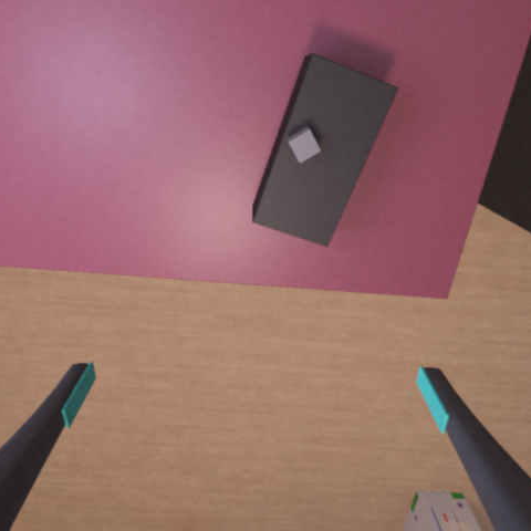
Hey, is the hand aimed at the cube at (303,144) to within about 2.1 cm?
Options: No | Yes
No
Is the box at (342,138) at a distance of less than 10 cm from the tips of the gripper fingers?
Options: Yes | No
No
how far till the fingertips are even with the cube at (303,144)
Options: 18.4 cm | 13.0 cm | 25.9 cm | 9.3 cm
25.9 cm
Along the approach axis, how far is pixel (8,248) ahead of the jaws?
Options: 33.2 cm | 72.6 cm
33.2 cm
